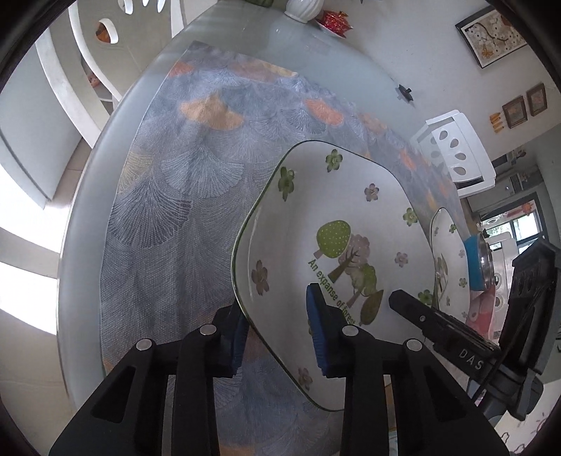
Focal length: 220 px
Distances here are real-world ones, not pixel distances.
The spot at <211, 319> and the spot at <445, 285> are 348 millimeters apart.
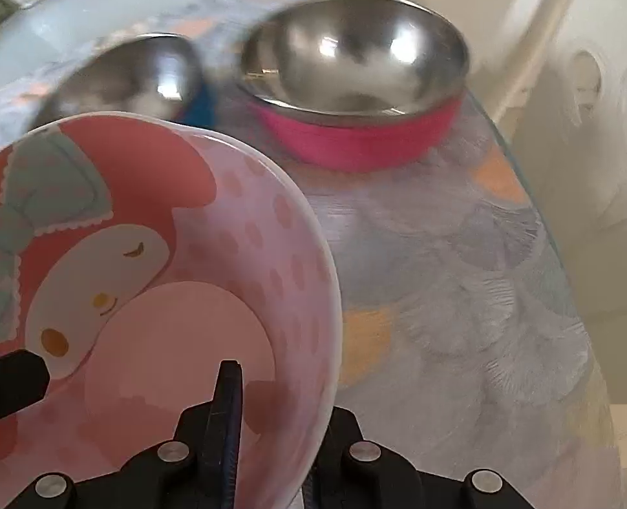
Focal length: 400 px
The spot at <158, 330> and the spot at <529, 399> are 159 millimeters apart.
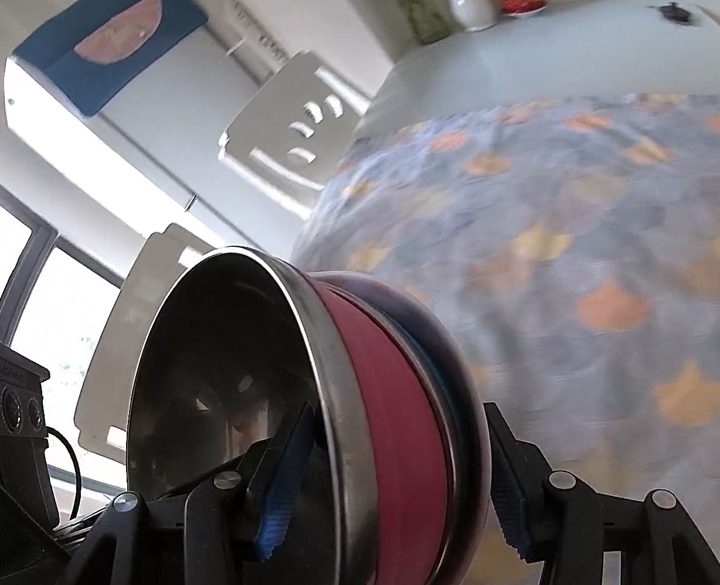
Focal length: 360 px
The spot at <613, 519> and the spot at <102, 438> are 555 millimeters apart.
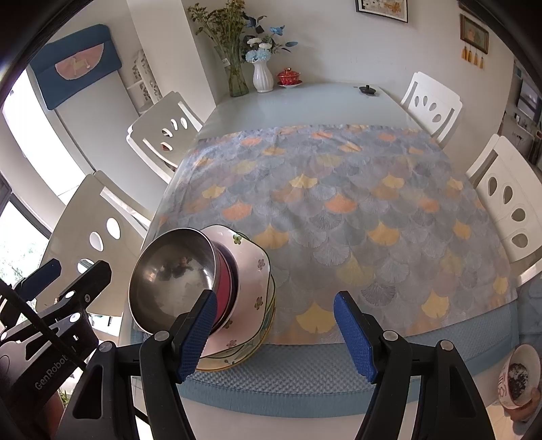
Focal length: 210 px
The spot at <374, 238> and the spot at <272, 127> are 444 millimeters apart.
